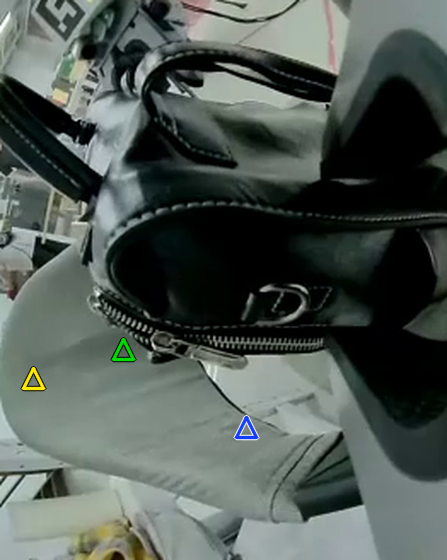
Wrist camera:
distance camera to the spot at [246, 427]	0.252 m
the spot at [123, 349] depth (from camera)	0.338 m
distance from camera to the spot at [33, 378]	0.265 m
